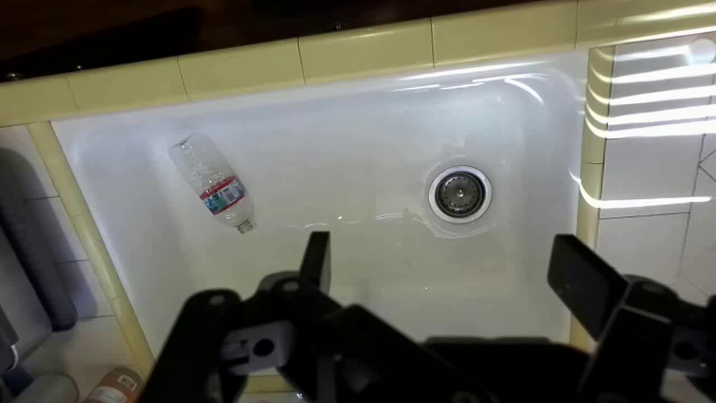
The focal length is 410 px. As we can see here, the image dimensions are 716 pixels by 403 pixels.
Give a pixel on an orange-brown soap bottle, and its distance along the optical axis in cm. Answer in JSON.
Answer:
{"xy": [114, 386], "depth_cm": 69.6}

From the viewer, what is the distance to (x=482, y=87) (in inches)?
24.37

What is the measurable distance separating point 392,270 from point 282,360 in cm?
67.5

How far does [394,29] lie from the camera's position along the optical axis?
0.473 m

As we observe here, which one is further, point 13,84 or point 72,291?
point 72,291

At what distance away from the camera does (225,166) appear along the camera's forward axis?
0.726 meters

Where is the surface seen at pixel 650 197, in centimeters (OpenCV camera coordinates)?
(37.1, -0.8, 52.7)

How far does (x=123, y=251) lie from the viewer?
677 mm

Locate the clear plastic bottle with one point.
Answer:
[210,179]

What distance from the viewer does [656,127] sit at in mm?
493

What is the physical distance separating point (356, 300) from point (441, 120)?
387 mm

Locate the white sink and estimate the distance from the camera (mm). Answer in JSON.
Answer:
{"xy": [347, 146], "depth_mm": 690}

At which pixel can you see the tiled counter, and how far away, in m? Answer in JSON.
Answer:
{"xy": [643, 168], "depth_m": 0.514}

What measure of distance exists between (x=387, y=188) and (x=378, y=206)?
3.9cm

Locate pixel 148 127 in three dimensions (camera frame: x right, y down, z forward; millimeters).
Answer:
(-341, -122, 659)

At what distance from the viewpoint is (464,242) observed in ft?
2.459

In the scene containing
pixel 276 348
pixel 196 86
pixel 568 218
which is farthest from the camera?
pixel 568 218

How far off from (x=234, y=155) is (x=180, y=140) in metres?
0.091

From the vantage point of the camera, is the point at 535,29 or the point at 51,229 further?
the point at 51,229

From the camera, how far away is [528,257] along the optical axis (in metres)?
0.716

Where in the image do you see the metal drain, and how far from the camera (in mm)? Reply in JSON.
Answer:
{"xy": [460, 193], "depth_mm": 715}

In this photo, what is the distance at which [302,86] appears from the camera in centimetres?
51.2
